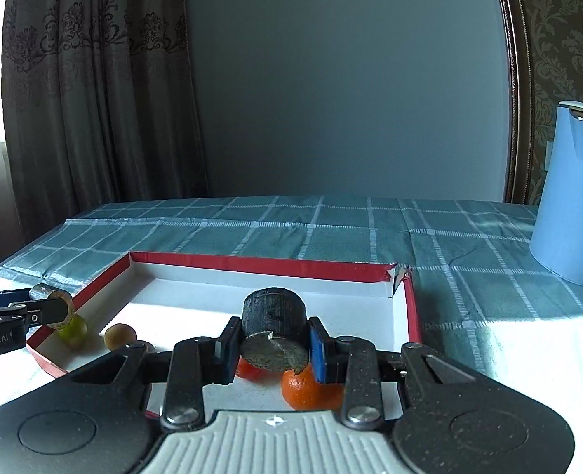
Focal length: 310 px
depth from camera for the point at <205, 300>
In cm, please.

30.7

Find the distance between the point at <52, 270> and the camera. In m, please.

0.383

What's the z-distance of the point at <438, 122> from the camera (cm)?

87.4

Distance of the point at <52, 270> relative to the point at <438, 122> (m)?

1.077

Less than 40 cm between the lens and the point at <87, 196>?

No.

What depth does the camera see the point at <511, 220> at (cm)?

46.2

